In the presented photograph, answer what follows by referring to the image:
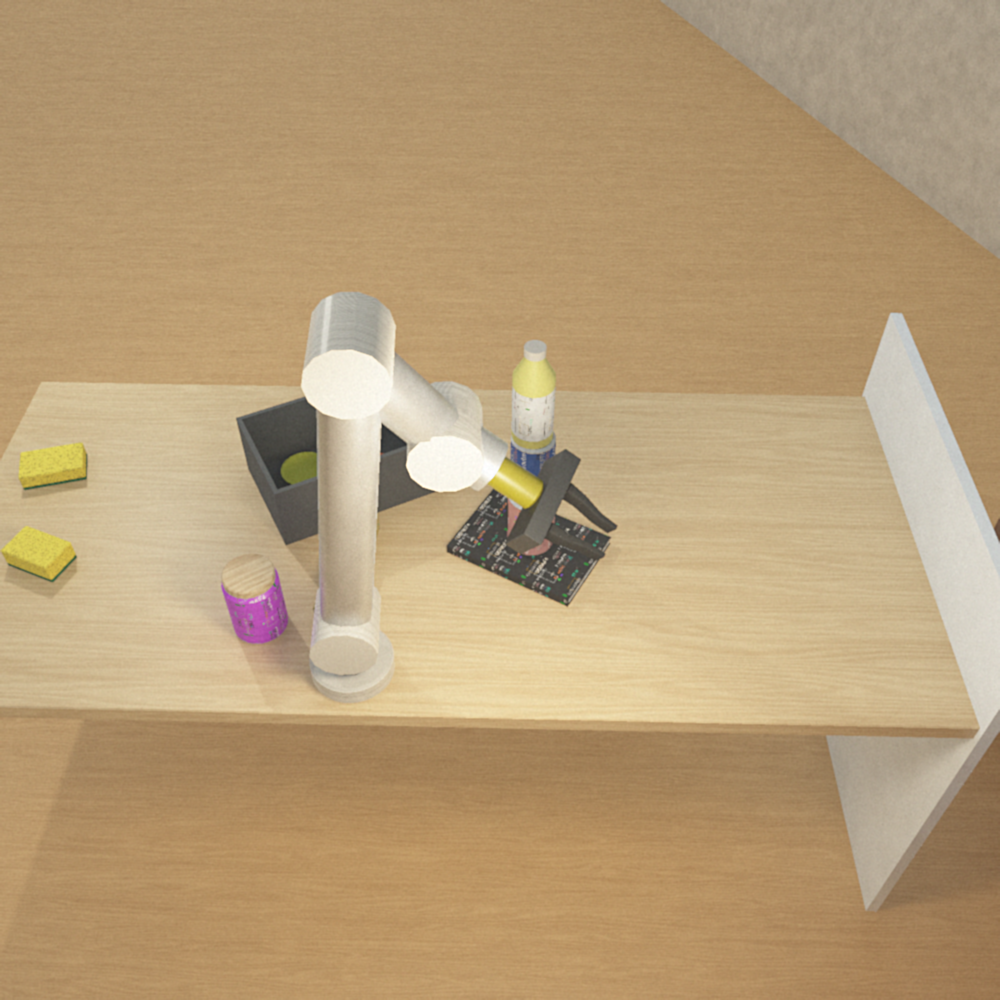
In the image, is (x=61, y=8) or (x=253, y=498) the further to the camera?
(x=61, y=8)

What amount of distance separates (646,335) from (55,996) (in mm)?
2240

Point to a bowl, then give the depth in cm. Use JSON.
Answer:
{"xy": [300, 467], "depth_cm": 177.2}

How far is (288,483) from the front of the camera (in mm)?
1750

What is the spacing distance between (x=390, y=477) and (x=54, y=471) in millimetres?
583

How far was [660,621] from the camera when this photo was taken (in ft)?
5.09

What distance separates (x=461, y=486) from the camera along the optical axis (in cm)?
124.1

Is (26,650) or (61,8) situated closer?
(26,650)

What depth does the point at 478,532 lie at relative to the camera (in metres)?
1.66

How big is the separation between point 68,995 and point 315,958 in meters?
0.42

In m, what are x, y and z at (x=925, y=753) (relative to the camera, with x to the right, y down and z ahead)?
(0.676, 0.402, 1.611)

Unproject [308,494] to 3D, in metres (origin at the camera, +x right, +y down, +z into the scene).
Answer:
(-0.303, -0.009, 1.603)

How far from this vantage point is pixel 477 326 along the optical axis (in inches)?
121.70

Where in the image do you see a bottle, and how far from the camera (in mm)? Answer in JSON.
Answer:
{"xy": [533, 398], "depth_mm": 1386}

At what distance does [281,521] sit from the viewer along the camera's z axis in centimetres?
161.5

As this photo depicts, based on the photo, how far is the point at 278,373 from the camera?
115.40 inches

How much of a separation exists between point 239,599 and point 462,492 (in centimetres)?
45.4

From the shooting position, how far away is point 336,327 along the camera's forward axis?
1.03 meters

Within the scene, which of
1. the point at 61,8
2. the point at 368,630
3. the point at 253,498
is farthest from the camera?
the point at 61,8
